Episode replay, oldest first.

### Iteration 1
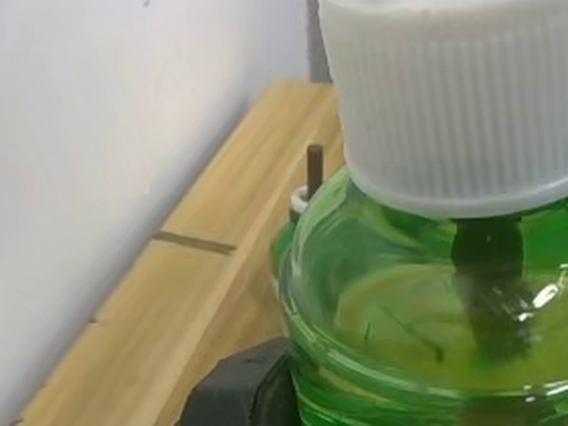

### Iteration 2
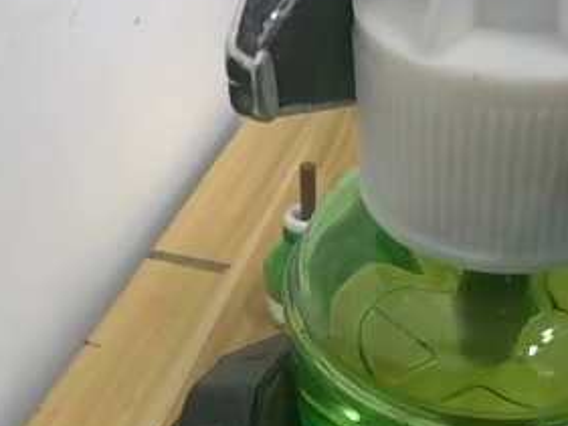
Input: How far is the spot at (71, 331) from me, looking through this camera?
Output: Measured from the camera, the spot at (71, 331) is 38.4 cm away.
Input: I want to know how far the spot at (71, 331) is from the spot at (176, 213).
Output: The spot at (176, 213) lies at a distance from the spot at (71, 331) of about 13.4 cm.
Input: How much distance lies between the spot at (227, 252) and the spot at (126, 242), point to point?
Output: As the crow flies, the spot at (227, 252) to the spot at (126, 242) is 5.3 cm.
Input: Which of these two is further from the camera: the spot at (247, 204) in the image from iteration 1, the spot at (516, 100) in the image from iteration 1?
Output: When the spot at (247, 204) in the image from iteration 1 and the spot at (516, 100) in the image from iteration 1 are compared by camera distance, the farther is the spot at (247, 204) in the image from iteration 1.
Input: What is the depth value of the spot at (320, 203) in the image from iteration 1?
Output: Relative to the camera, the spot at (320, 203) in the image from iteration 1 sits at a depth of 8.3 cm.
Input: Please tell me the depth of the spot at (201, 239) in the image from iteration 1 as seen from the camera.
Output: The spot at (201, 239) in the image from iteration 1 lies at roughly 43.5 cm from the camera.
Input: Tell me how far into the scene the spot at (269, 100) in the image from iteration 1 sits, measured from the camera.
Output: The camera sees the spot at (269, 100) in the image from iteration 1 at a depth of 60.2 cm.
